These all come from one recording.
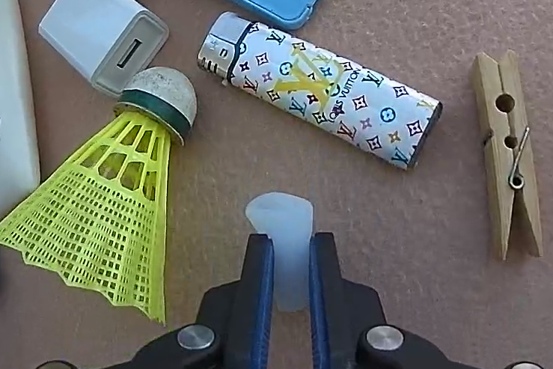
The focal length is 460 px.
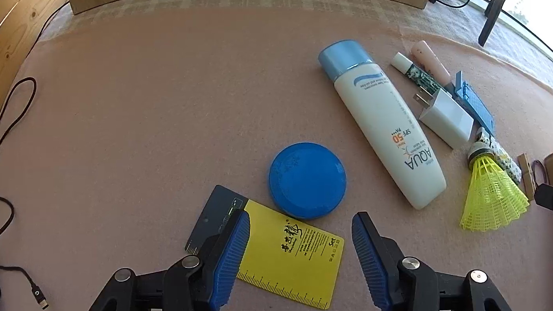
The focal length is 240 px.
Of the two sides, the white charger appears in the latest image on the right.
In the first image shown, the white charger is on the left.
